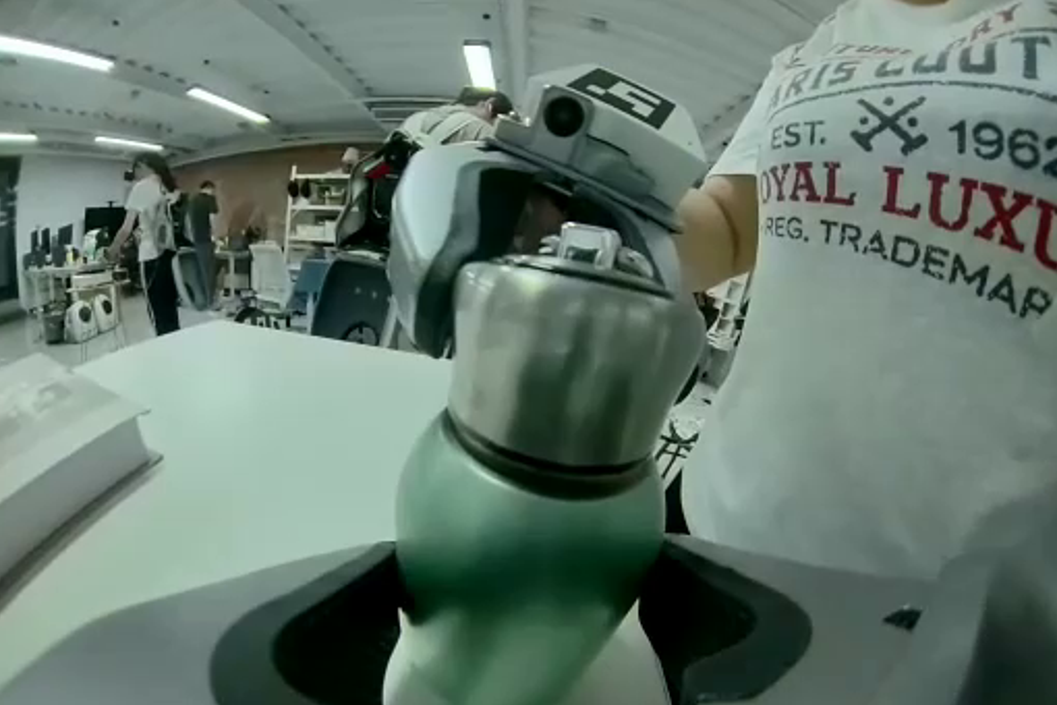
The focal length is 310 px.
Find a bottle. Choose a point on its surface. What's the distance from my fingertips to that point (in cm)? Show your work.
Where the fingertips would meet: pixel (538, 534), depth ≈ 11.0 cm
Bottle: pixel (529, 513), depth ≈ 7.2 cm
Forward = object depth - fingertip depth = 7.2 - 11.0 = -3.8 cm
Right of the fingertips ≈ -0.5 cm
Down from the fingertips ≈ -2.4 cm
Distance = √(forward² + right² + down²) = √((-3.8)² + (-0.5)² + (-2.4)²) = 4.5 cm
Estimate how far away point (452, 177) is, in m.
0.08
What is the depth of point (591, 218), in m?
0.12
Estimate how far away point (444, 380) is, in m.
0.36
